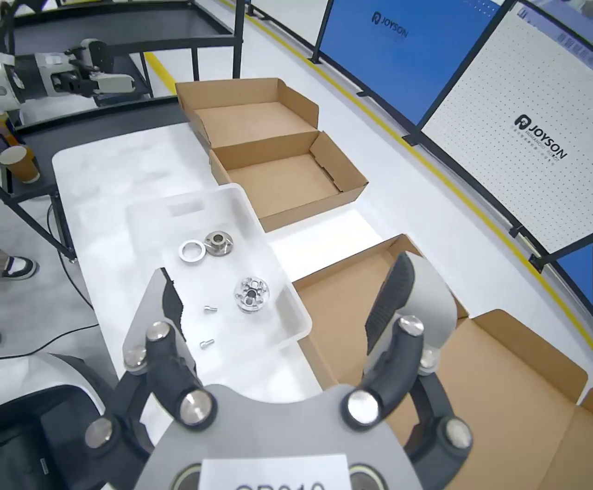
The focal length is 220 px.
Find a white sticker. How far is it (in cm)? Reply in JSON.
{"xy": [278, 471], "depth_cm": 4.6}
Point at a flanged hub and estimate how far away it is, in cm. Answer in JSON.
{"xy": [217, 242], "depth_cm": 42.8}
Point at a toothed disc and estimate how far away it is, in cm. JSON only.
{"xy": [250, 293], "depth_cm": 38.8}
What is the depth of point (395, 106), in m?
1.957
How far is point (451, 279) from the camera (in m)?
1.342
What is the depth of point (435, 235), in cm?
149.3
